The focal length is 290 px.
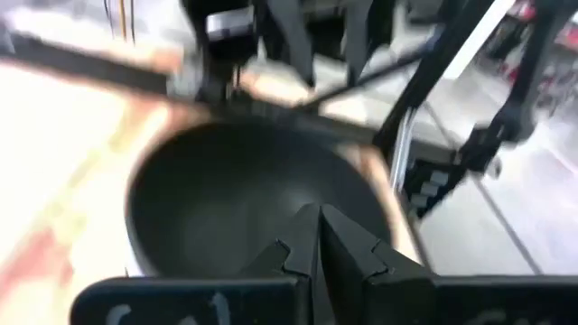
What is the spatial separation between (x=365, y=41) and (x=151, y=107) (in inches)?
17.93

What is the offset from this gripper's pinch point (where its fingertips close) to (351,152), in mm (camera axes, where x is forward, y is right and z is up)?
(491, 113, 46)

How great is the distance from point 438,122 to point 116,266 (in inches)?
109.77

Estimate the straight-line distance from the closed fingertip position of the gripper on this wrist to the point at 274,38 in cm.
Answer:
13.8

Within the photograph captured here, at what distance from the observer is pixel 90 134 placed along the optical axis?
425 millimetres

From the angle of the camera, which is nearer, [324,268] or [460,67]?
[324,268]

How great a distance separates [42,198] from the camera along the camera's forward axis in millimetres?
337

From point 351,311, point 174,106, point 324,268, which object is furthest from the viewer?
point 174,106

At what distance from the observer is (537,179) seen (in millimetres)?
2549

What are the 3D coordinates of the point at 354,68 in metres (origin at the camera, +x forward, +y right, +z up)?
(0.151, 0.032, 0.050)

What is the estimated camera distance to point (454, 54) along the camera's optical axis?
0.50 meters

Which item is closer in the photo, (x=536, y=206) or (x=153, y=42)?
(x=153, y=42)

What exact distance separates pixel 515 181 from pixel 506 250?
0.95 m

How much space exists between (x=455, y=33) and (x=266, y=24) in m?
0.43

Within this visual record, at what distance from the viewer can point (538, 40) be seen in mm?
557

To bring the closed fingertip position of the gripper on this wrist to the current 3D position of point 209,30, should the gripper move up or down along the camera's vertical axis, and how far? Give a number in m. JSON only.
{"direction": "up", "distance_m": 0.118}

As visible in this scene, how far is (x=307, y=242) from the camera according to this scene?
7.3 cm

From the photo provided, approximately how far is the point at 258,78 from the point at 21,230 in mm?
523

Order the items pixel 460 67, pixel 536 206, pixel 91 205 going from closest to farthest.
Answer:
pixel 91 205
pixel 536 206
pixel 460 67

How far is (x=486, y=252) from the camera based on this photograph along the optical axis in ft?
5.47

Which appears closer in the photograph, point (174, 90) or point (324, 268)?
point (324, 268)

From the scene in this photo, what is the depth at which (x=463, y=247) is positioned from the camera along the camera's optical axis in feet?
5.37

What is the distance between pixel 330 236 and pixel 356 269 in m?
0.02

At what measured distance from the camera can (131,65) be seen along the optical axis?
568 millimetres

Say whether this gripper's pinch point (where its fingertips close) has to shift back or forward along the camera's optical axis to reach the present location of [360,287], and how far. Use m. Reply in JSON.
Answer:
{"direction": "back", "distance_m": 0.049}

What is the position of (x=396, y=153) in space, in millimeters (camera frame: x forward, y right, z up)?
(569, 205, 23)

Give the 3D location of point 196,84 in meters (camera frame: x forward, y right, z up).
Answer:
(0.550, -0.180, 0.153)
